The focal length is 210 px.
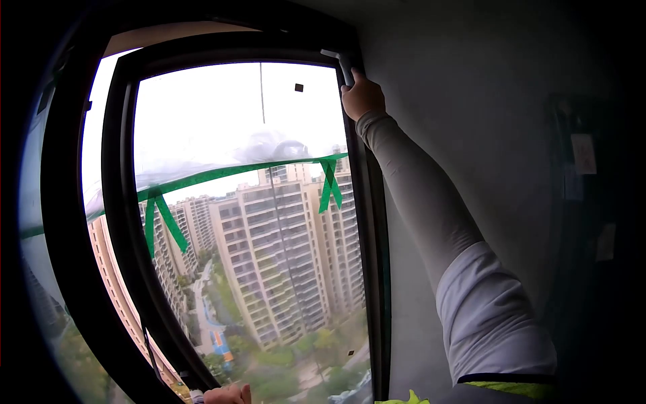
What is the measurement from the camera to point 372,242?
18.55 inches

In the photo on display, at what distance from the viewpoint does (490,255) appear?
167 millimetres

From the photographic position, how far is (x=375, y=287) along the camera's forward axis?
49.1cm

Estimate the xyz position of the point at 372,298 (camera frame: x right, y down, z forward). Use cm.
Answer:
(9.3, 22.5, 50.5)

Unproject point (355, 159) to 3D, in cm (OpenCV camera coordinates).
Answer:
(4.2, -11.9, 45.5)

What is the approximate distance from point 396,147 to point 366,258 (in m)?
0.306

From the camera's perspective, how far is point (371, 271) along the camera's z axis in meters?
0.489

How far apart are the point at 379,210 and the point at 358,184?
77 mm

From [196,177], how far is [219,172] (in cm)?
4.6

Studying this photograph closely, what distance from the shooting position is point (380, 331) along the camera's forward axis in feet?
1.676

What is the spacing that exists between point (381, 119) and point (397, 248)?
28.4cm

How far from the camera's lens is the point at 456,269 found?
0.177 m

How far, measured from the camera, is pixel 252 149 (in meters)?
0.370

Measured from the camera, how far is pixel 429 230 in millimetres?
227

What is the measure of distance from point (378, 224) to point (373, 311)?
9.66 inches

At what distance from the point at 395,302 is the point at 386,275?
8.0cm

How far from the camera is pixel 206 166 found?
34.3cm

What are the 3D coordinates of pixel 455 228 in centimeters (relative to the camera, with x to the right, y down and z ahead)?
(13.1, 1.8, 20.1)
